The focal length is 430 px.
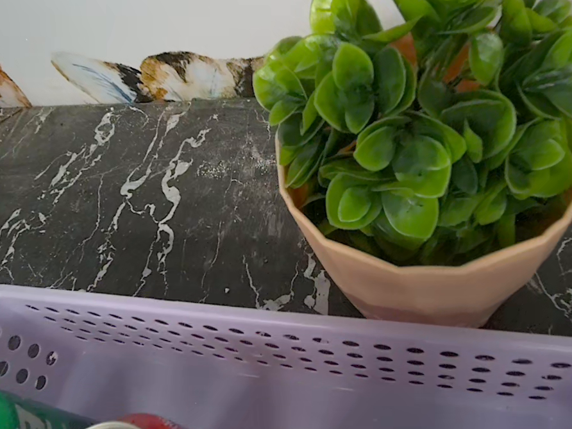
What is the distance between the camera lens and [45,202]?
0.420 m

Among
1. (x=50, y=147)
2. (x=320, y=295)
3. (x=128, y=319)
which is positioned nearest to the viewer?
(x=128, y=319)

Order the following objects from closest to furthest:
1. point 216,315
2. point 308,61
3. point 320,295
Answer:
point 308,61
point 216,315
point 320,295

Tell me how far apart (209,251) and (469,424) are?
8.30 inches

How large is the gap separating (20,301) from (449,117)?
0.250 m

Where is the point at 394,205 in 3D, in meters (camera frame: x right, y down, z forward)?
(0.046, -0.003, 0.179)

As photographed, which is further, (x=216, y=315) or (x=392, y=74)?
(x=216, y=315)

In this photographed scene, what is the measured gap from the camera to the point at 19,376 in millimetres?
279

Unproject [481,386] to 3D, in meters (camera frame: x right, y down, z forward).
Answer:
(0.100, 0.082, 0.212)

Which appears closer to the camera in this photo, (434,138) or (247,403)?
(434,138)

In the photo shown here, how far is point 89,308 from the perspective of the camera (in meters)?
0.245

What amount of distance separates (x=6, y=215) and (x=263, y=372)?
1.013 feet

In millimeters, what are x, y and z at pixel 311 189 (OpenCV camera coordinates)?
(12, -10, 193)

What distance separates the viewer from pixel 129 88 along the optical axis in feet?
1.605

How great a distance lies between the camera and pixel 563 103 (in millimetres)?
161

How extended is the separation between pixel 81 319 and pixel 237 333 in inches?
4.06

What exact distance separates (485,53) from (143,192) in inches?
12.30

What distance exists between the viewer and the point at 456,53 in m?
0.160

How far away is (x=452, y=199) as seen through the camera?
168mm

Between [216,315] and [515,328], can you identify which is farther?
[515,328]

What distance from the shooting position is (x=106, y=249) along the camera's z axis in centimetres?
36.9

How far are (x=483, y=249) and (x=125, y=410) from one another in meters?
0.241

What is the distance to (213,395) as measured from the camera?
276 mm
